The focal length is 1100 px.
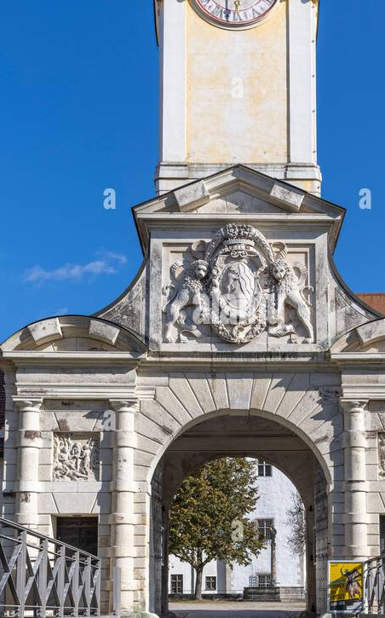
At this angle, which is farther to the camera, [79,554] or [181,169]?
[181,169]

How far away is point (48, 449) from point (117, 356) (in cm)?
249

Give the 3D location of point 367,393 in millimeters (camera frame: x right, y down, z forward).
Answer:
(3741, 1803, 23437)

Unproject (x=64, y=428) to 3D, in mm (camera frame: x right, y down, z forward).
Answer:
(-2750, 2564, 23776)

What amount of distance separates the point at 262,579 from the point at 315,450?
122 feet

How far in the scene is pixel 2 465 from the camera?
2537 cm

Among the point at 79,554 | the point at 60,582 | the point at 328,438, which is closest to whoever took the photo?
the point at 60,582

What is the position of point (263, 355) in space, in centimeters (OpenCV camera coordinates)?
(152, 99, 2356)

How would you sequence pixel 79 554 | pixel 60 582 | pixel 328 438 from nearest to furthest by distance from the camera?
1. pixel 60 582
2. pixel 79 554
3. pixel 328 438

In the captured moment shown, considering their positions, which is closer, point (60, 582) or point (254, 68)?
point (60, 582)

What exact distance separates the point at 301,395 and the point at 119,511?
4.59 m

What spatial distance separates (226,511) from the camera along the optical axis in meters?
50.0

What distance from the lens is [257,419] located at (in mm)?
27450

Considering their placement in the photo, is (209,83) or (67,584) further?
(209,83)

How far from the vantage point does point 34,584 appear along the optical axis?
41.8 feet

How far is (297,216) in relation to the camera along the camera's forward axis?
24.3 m

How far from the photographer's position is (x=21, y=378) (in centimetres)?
2393

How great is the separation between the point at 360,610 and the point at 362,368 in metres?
5.11

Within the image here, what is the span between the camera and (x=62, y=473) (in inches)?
932

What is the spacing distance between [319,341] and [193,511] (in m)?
27.2

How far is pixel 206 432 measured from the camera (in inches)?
1121

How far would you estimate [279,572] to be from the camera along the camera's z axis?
58927 mm

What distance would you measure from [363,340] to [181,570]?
40.0 metres
